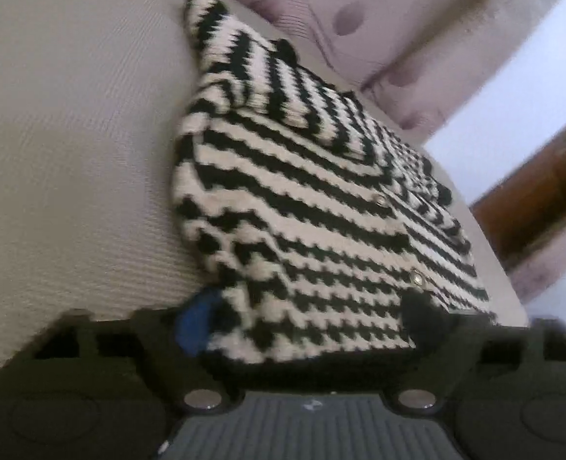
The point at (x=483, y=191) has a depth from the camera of 105.4 cm.
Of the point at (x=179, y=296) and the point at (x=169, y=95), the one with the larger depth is the point at (x=169, y=95).
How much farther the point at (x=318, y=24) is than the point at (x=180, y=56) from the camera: 29.2 cm.
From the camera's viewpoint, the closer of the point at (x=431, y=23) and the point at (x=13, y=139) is the point at (x=13, y=139).
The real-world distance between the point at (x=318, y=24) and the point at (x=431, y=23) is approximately 23.3 cm.
